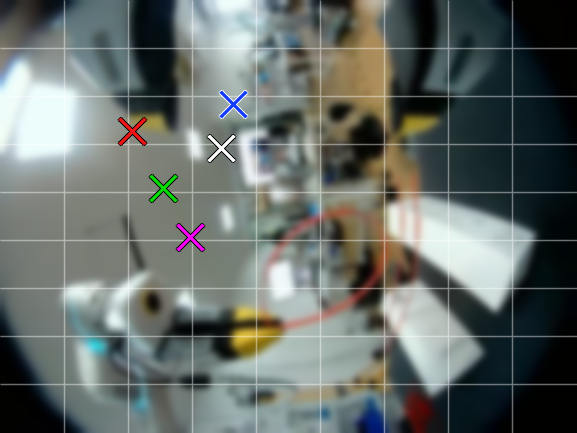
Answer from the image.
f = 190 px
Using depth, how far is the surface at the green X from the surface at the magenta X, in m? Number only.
0.96
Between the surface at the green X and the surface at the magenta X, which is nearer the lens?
surface at the green X
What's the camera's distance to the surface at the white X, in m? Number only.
4.79
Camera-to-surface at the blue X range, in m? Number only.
4.01
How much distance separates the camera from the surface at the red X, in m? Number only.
1.51
